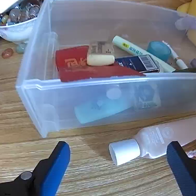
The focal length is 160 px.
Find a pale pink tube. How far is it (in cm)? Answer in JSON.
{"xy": [165, 137], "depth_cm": 15.1}
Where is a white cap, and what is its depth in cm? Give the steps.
Position in the image: (124, 152)
Opposite edges: (121, 140), (128, 162)
Size in pixels = √((128 - 121)² + (162 - 140)²) = 23 px
Physical size ≈ 2.0 cm
Depth = focal length × physical size / size in pixels = 160 × 2.0 / 23 = 13.9 cm
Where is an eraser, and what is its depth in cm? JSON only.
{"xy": [100, 54], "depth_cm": 13.1}
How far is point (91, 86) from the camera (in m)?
0.101
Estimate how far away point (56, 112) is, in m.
0.118
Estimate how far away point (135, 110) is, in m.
0.153
